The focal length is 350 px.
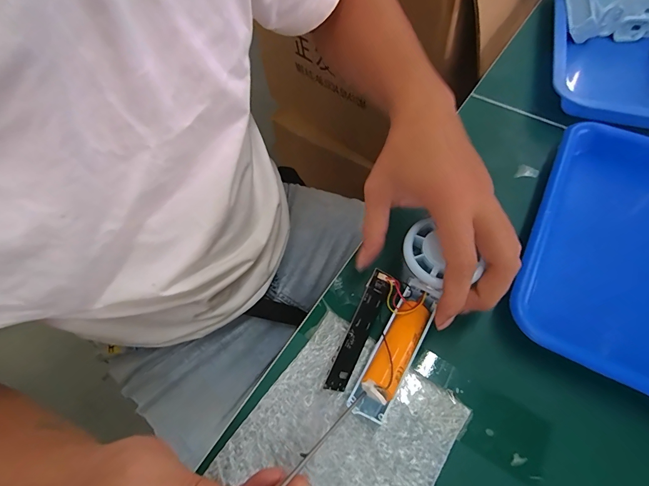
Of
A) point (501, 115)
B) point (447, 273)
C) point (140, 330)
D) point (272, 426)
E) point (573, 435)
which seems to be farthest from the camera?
point (501, 115)

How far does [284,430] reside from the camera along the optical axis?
0.243m

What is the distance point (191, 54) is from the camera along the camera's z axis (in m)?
0.223

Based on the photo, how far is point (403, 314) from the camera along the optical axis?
0.248 meters

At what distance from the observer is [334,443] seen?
239 millimetres

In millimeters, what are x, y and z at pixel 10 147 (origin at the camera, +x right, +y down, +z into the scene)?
(-153, -46, 171)

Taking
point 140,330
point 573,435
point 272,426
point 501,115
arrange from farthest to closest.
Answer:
point 501,115 → point 140,330 → point 573,435 → point 272,426

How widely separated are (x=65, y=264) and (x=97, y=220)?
0.036m

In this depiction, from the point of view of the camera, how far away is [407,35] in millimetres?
300

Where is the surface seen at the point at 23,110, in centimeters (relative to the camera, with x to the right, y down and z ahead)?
(-14.0, -6.2, 16.4)

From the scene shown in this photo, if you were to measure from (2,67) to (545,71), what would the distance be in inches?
19.32

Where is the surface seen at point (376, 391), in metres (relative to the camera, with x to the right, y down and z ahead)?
(0.032, 0.091, 0.216)

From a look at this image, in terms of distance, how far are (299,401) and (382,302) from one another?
93 millimetres

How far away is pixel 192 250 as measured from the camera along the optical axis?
30.4 centimetres

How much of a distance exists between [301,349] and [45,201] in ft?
0.620

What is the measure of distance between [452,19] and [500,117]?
134mm

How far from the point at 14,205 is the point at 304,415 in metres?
0.216

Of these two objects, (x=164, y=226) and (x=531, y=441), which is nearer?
(x=531, y=441)

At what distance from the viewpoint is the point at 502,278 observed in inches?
8.74

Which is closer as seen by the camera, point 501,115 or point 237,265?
point 237,265

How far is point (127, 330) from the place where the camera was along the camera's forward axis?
14.26 inches

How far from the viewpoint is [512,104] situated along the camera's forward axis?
0.413 metres
